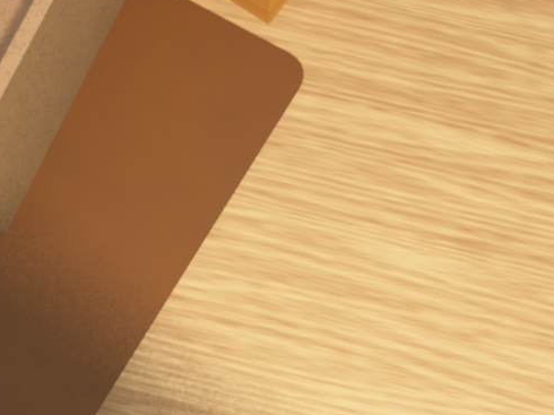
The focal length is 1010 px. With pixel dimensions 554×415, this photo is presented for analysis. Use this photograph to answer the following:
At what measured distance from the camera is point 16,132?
43.9 centimetres

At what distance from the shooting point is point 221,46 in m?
0.50

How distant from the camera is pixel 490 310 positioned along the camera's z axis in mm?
463

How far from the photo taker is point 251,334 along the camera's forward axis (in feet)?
1.50

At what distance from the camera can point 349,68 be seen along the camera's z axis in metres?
0.50

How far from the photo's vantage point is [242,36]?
50.4cm

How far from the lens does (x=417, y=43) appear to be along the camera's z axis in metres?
0.51

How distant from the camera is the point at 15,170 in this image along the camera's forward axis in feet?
1.49

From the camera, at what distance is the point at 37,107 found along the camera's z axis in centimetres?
45.2
